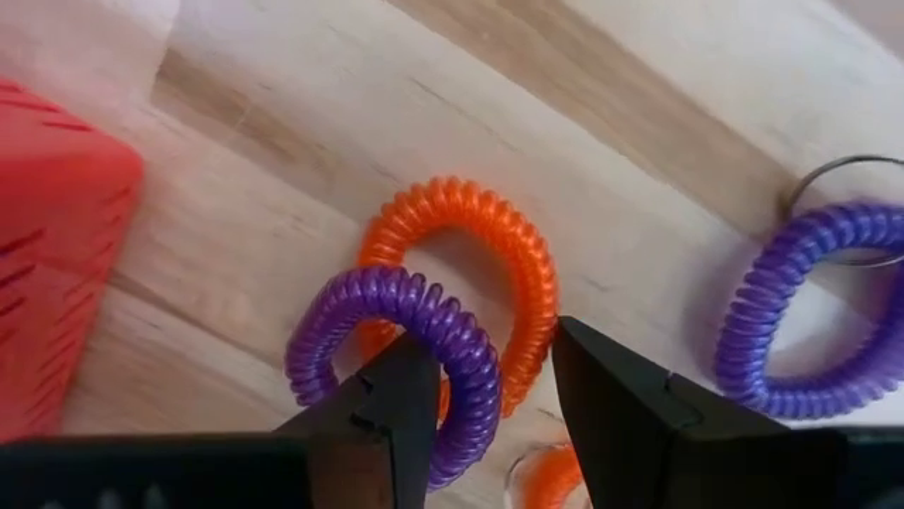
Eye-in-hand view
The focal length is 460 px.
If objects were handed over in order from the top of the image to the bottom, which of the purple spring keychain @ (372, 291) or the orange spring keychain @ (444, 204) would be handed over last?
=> the purple spring keychain
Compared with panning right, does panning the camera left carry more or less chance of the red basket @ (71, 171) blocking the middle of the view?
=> more
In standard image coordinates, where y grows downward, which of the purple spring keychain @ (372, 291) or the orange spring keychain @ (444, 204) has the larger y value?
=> the purple spring keychain
